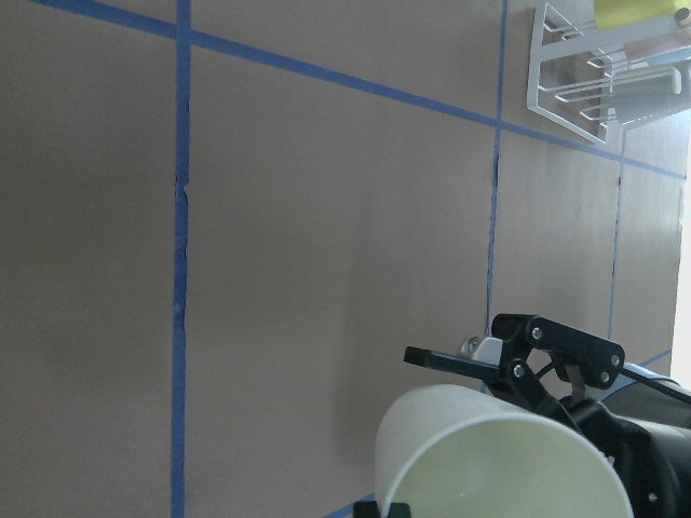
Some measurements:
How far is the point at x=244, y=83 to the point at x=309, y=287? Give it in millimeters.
Roughly 169 mm.

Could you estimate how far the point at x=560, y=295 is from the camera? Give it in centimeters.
Roughly 75.2 cm.

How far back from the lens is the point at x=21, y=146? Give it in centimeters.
Roughly 28.0 cm.

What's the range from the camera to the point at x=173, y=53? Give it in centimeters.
Roughly 33.3 cm.

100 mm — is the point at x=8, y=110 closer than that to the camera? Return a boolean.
False

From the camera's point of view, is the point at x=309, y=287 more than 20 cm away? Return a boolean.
True

